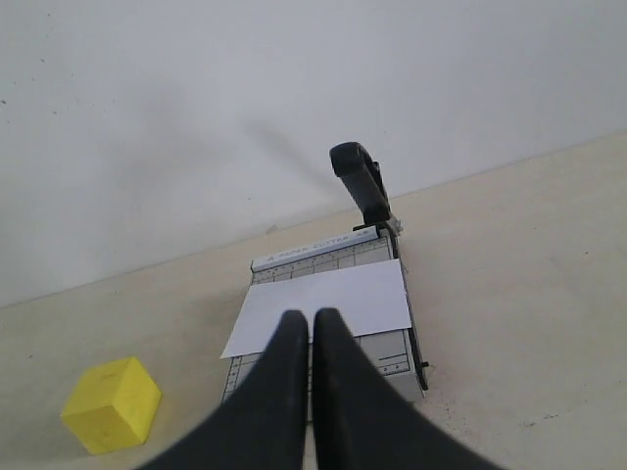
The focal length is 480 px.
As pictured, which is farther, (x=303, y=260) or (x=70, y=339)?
(x=70, y=339)

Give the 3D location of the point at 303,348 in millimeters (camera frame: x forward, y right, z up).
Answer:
(96, -2, -27)

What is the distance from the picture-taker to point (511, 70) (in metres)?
0.612

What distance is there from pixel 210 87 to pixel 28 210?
0.365 m

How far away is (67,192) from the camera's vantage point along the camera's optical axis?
29.14 inches

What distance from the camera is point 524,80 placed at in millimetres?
619

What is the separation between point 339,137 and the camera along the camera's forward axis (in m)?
0.671

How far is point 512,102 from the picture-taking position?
0.633 meters

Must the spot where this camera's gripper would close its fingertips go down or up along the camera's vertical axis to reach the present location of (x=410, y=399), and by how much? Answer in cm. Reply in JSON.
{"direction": "down", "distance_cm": 12.2}

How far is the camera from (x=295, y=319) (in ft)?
0.359

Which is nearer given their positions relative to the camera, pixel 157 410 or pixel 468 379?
pixel 468 379

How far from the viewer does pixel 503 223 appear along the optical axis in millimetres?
568

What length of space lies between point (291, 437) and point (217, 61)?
2.023 ft

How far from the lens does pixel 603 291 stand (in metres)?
0.436

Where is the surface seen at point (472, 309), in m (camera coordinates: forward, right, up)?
(0.473, 0.157, -0.093)

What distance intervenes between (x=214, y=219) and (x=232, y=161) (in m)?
0.108

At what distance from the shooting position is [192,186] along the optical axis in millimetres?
724

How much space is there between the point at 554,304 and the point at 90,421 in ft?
1.456

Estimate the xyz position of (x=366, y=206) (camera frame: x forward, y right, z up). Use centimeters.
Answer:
(35.2, 4.0, 0.6)

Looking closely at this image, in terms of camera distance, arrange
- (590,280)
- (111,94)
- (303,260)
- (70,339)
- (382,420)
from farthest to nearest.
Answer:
(70,339) → (111,94) → (303,260) → (590,280) → (382,420)

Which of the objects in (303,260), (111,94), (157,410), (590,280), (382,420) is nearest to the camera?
(382,420)

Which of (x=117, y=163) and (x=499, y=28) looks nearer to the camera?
(x=499, y=28)

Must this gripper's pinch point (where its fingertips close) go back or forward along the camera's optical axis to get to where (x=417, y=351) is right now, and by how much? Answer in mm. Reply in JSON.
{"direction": "forward", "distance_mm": 297}

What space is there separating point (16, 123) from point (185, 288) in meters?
0.332

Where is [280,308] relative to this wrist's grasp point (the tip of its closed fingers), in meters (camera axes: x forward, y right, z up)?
(0.398, -0.033, -0.069)

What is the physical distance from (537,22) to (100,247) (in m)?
0.707

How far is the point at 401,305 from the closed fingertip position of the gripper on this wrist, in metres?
0.350
